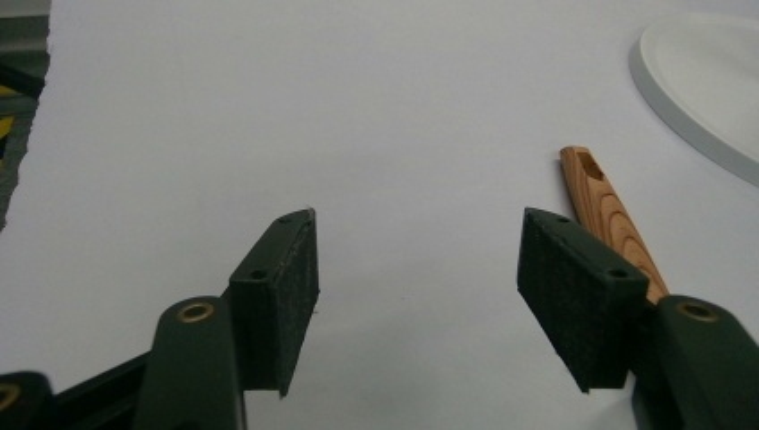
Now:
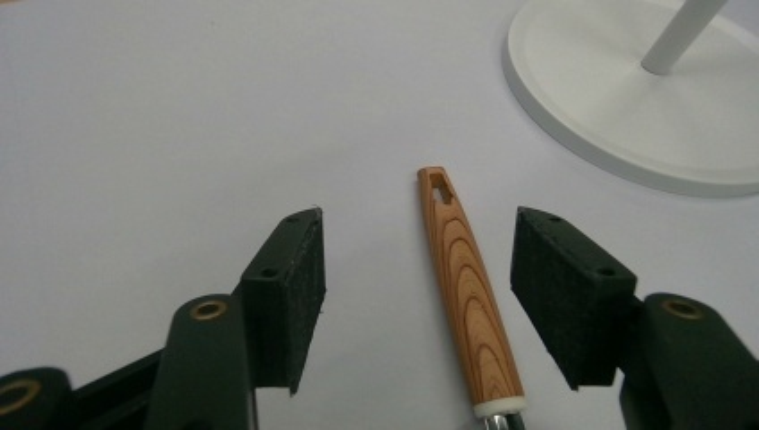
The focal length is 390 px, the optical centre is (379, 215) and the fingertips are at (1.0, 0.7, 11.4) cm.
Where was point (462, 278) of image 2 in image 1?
[626, 248]
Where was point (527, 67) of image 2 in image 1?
[659, 71]
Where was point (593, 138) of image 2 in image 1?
[731, 142]
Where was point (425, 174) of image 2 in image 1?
[571, 152]
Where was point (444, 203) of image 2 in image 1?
[596, 179]
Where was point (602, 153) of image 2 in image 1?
[745, 159]
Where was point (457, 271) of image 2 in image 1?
[620, 241]
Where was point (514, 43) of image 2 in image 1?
[646, 49]
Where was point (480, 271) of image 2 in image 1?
[642, 245]
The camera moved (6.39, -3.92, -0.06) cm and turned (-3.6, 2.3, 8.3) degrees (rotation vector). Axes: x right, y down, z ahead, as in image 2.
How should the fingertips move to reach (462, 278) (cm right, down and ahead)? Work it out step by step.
Match in image 1: (626, 248)
Lens distortion: small
Without the rotation = (626, 248) rotated by (3.6, -2.3, -8.3) degrees = (605, 189)
Parallax in x = 605 - 462 = 143 px
Pixels from centre = 605 - 379 = 226 px
Depth = (focal length * move right - pixels from centre * move ahead) / parallax = (390 * 6.39 - 226 * (-0.06)) / 143 = (2492.1 - (-13.56)) / 143 = 2505.66 / 143 = 17.5 cm
Right of the camera = (x - centre x) * depth / focal length = (462 - 379) * 17.5 / 390 = 3.7 cm
Down from the camera = (y - centre y) * depth / focal length = (278 - 215) * 17.5 / 390 = 2.8 cm
From the fingertips = (right, down, depth) - fingertips = (3.7, 2.8, 17.5) - (1.0, 0.7, 11.4) = (2.7, 2.1, 6.1) cm
Between the fingers? no
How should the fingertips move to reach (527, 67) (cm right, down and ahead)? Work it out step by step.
Match in image 1: (659, 71)
Lens distortion: small
Without the rotation = (659, 71) rotated by (3.6, -2.3, -8.3) degrees = (618, 8)
Parallax in x = 618 - 527 = 91 px
Pixels from centre = 618 - 379 = 239 px
Depth = (focal length * move right - pixels from centre * move ahead) / parallax = (390 * 6.39 - 239 * (-0.06)) / 91 = (2492.1 - (-14.34)) / 91 = 2506.44 / 91 = 27.5 cm
Right of the camera = (x - centre x) * depth / focal length = (527 - 379) * 27.5 / 390 = 10.4 cm
Down from the camera = (y - centre y) * depth / focal length = (67 - 215) * 27.5 / 390 = -10.4 cm
From the fingertips = (right, down, depth) - fingertips = (10.4, -10.4, 27.5) - (1.0, 0.7, 11.4) = (9.4, -11.1, 16.1) cm
Between the fingers? no
